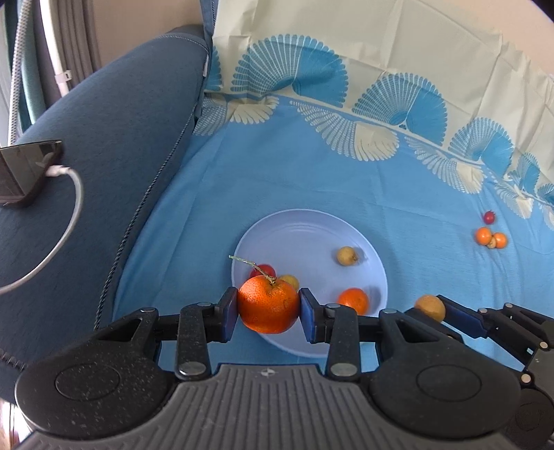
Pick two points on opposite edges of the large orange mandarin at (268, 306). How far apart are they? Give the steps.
Physical size ≈ 2.9 cm
Edges: (268, 279), (268, 333)
Size in pixels = 333 − 279 = 54 px
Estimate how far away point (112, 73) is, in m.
0.279
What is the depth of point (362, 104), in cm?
51.3
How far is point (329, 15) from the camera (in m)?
0.377
